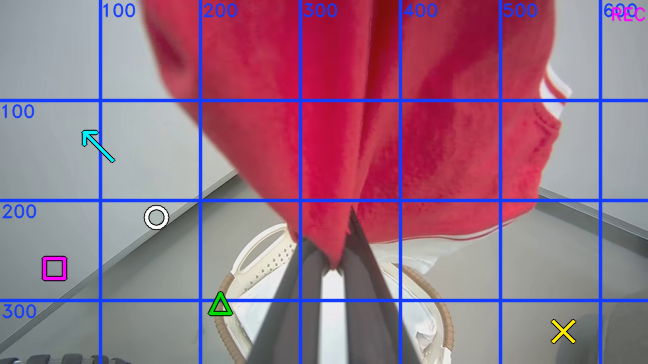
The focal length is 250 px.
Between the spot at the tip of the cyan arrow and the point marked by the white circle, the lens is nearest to the spot at the tip of the cyan arrow.
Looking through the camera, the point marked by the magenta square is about 40.7 cm away.
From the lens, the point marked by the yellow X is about 40.9 cm away.
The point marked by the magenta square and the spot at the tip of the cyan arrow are 25.0 cm apart.
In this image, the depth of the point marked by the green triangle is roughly 36.0 cm.
